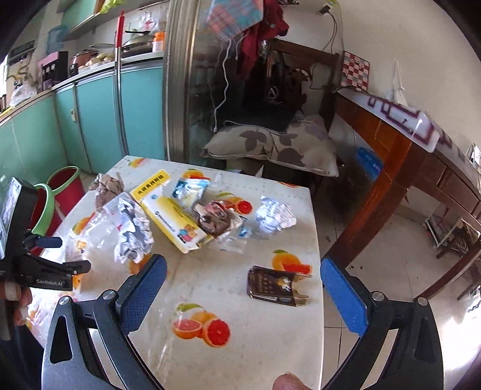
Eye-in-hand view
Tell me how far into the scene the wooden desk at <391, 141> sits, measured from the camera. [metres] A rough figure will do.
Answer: Its depth is about 0.30 m.
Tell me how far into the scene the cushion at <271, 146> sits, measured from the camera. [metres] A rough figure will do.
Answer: Its depth is about 0.63 m.
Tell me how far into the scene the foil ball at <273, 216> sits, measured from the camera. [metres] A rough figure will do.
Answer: Its depth is about 0.28 m.
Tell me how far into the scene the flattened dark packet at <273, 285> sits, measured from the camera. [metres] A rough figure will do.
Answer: Its depth is about 0.25 m.
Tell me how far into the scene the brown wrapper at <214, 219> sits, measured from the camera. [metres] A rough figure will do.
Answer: Its depth is about 0.27 m.
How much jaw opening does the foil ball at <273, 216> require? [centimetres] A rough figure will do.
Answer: Around 7 cm across.
